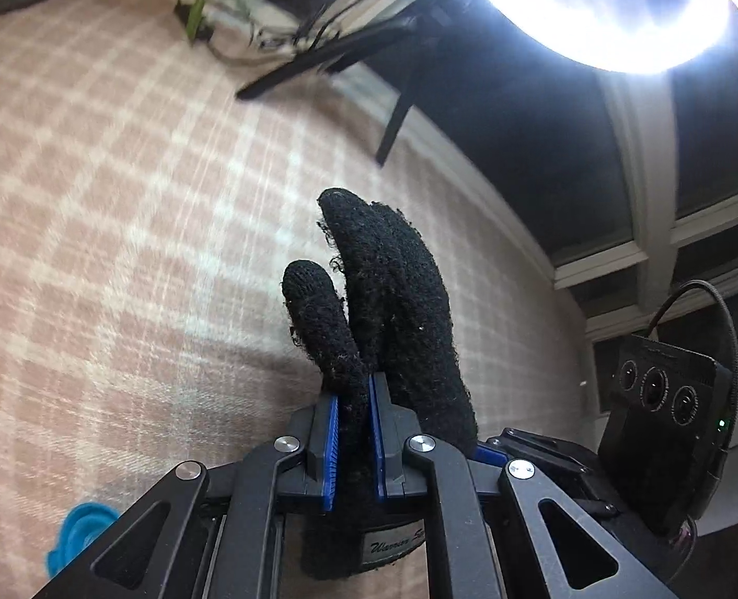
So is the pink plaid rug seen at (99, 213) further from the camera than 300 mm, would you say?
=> no
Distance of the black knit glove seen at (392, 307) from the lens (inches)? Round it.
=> about 5 in
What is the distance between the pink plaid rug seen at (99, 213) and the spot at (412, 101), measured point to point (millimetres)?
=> about 289 mm
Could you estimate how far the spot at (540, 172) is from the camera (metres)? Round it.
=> about 0.52 m
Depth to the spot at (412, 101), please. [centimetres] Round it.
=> about 28 cm
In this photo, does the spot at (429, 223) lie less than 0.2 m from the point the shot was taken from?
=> no
